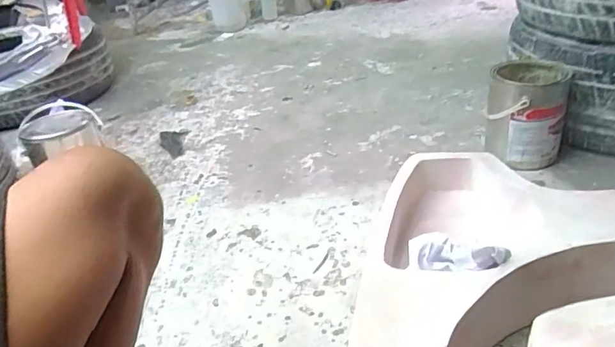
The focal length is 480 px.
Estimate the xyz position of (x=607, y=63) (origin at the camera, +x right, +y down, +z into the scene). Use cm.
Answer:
(64.7, -23.6, 103.0)

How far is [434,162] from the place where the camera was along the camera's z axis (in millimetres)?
925

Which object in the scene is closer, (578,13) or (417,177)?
(417,177)

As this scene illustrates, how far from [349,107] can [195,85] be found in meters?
0.70

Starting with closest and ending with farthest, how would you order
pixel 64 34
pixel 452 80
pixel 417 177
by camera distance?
pixel 417 177 < pixel 64 34 < pixel 452 80

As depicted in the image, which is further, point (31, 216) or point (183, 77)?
point (183, 77)

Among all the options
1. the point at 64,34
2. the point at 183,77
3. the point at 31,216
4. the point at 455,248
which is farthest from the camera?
the point at 183,77

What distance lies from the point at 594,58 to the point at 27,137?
1259mm

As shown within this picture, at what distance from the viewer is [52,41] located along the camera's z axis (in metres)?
1.40

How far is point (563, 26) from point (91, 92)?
1656 mm

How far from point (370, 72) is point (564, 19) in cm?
85.3

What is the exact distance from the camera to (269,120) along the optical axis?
5.013 ft

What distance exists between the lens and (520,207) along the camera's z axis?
2.687 feet

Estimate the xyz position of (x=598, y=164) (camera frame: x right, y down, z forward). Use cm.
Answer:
(67.3, -2.0, 110.5)

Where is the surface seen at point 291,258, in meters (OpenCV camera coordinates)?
(-0.030, 0.165, 0.930)

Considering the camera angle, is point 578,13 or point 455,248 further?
point 578,13

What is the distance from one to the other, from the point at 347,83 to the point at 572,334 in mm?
1564

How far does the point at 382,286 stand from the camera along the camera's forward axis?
0.68 m

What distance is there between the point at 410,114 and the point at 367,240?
0.65m

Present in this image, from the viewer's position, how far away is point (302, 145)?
1343 millimetres

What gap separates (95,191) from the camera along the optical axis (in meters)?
0.38

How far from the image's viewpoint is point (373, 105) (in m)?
1.57

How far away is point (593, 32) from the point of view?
1023 millimetres
